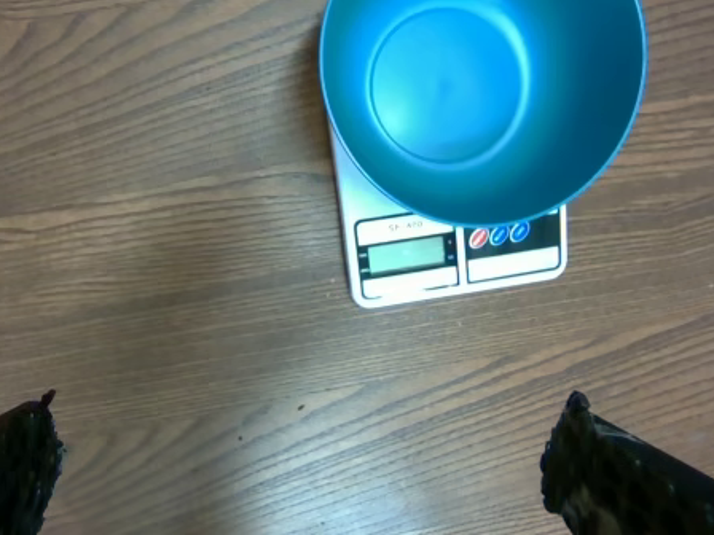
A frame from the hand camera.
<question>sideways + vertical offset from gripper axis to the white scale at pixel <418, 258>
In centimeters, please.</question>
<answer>7.1 centimetres to the right, 8.8 centimetres down</answer>
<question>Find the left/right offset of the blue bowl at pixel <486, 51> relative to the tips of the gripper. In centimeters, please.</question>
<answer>10.8 centimetres to the right</answer>
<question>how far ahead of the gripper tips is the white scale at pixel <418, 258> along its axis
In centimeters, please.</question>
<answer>~24.1 centimetres</answer>
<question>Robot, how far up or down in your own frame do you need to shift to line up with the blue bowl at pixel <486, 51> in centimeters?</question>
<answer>4.1 centimetres up</answer>
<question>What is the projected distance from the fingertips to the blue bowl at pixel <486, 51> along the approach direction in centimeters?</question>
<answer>~27.3 centimetres</answer>
